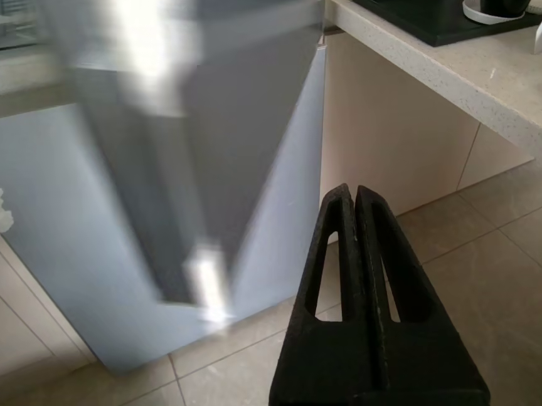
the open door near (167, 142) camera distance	74.1 centimeters
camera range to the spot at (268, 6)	65.8 centimeters
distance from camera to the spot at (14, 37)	64.4 centimeters
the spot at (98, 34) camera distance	59.6 centimeters
